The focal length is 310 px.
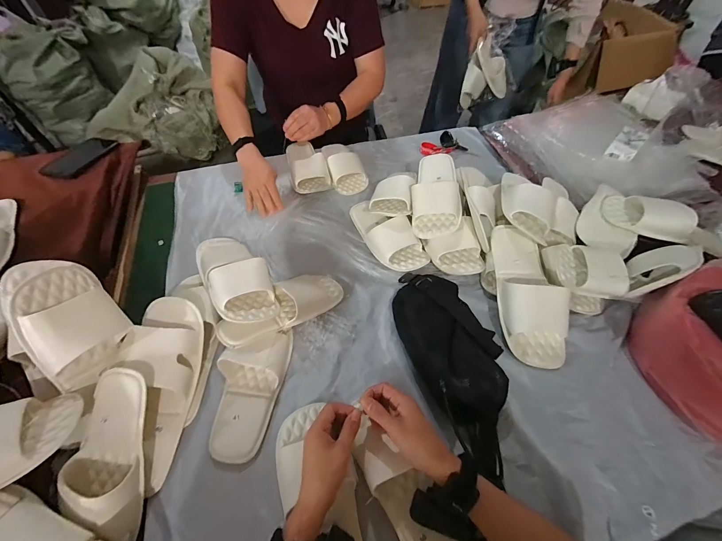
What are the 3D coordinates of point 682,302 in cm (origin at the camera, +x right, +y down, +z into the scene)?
(48.5, 4.8, 46.2)

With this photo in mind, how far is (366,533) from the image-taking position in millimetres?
399

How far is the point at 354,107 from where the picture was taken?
0.883 meters

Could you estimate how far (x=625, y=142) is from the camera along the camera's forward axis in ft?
2.759

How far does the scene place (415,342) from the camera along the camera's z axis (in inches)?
19.78

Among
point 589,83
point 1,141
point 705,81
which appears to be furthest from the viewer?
point 589,83

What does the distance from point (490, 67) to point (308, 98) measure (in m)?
0.722

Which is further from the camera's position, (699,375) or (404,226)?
(404,226)

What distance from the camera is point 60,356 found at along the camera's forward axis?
0.397 metres

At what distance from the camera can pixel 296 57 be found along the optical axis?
854 millimetres

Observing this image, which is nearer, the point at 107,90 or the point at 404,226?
the point at 404,226

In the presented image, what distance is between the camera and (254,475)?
45.2 centimetres

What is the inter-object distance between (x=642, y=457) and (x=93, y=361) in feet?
2.650

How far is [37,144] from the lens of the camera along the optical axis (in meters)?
1.750

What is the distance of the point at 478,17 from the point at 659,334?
1.138 meters

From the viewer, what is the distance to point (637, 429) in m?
0.463

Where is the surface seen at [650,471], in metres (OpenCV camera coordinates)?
(0.410, 0.285, 0.434)

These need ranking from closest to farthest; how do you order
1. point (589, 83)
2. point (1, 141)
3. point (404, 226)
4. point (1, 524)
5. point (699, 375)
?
1. point (1, 524)
2. point (699, 375)
3. point (404, 226)
4. point (1, 141)
5. point (589, 83)

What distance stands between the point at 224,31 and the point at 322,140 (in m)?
0.480

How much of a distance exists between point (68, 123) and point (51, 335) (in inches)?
89.65

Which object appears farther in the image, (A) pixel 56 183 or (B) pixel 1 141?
(B) pixel 1 141

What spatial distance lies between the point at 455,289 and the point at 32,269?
666 millimetres

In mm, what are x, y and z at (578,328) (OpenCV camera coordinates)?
(395, 106, 557)
